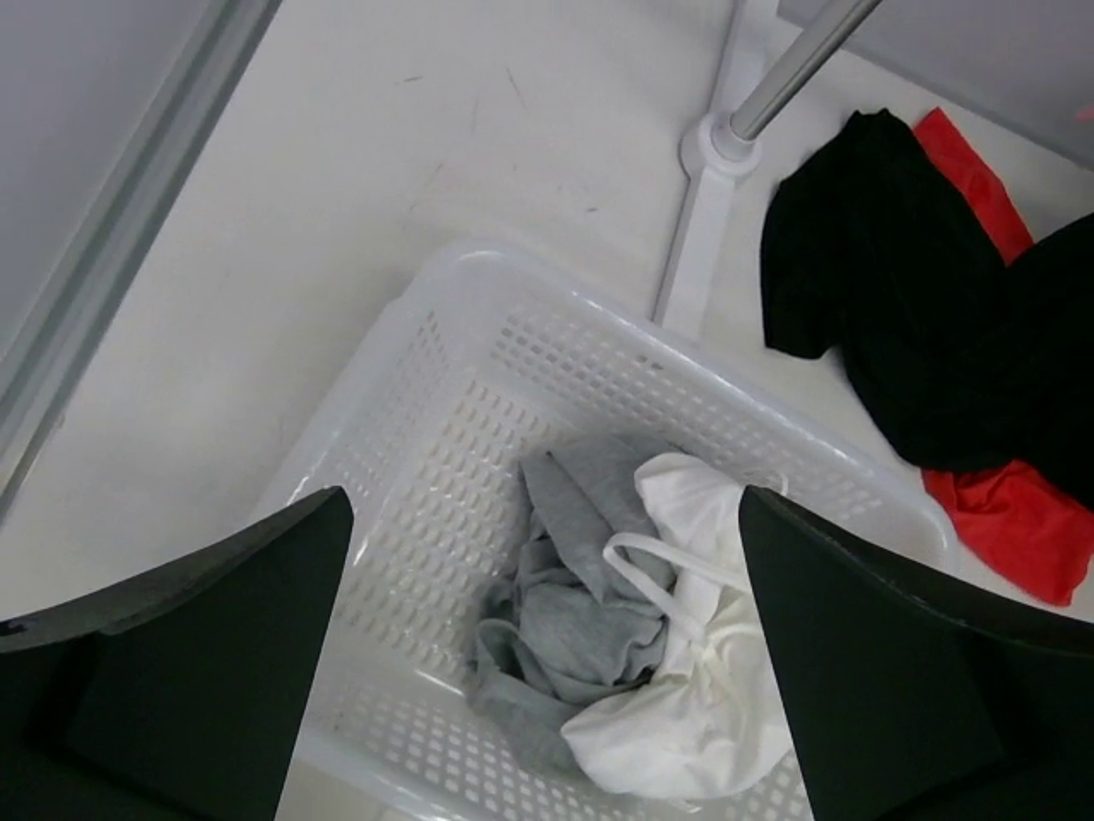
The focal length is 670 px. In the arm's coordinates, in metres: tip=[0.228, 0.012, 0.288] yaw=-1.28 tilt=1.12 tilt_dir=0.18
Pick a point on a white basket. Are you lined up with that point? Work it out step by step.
White basket: at (499, 360)
Going straight down, the gripper lands at: (452, 545)
Offset right in the image: about 0.025 m
Offset up in the image: about 0.116 m
Image right, in the arm's axes = (cos(yaw), sin(yaw)) = (cos(-1.28), sin(-1.28)) = (0.287, -0.958)
Image up, in the arm's axes = (-sin(yaw), cos(yaw)) = (0.958, 0.287)
Move = offset right * image right + offset up * image up = 0.025 * (0.287, -0.958) + 0.116 * (0.958, 0.287) = (0.118, 0.009) m
Goal = tip + move = (0.228, 0.012) + (0.118, 0.009) = (0.346, 0.021) m
Distance to move = sqrt(0.118^2 + 0.009^2) = 0.118 m
Lined up (within 0.02 m)? 0.118 >= 0.02, so no
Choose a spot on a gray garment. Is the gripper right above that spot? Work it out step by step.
Gray garment: at (568, 637)
Going straight down, the gripper lands at: (452, 545)
Offset right in the image: about 0.057 m
Offset up in the image: about -0.049 m
Image right, in the arm's axes = (cos(yaw), sin(yaw)) = (cos(-1.28), sin(-1.28)) = (0.287, -0.958)
Image up, in the arm's axes = (-sin(yaw), cos(yaw)) = (0.958, 0.287)
Move = offset right * image right + offset up * image up = 0.057 * (0.287, -0.958) + (-0.049) * (0.958, 0.287) = (-0.031, -0.069) m
Goal = tip + move = (0.228, 0.012) + (-0.031, -0.069) = (0.197, -0.057) m
Distance to move = sqrt((-0.031)^2 + (-0.069)^2) = 0.076 m
Lined up (within 0.02 m)? 0.076 >= 0.02, so no
